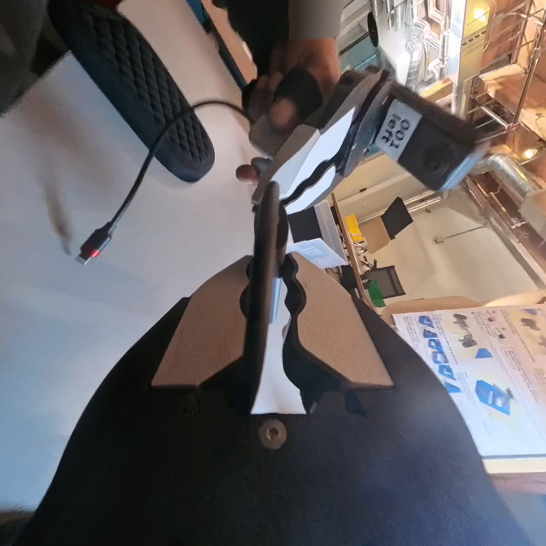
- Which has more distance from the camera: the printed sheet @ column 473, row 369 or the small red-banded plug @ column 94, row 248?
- My answer is the printed sheet.
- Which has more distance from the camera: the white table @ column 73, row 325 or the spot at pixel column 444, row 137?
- My answer is the spot at pixel column 444, row 137.
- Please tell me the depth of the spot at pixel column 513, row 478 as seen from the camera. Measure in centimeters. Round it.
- 168 centimeters from the camera.
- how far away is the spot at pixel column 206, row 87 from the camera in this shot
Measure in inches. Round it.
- Approximately 17 inches.
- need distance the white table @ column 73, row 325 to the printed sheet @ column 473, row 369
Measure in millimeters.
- roughly 678 millimeters
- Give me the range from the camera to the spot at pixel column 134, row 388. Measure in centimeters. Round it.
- Around 6 centimeters.
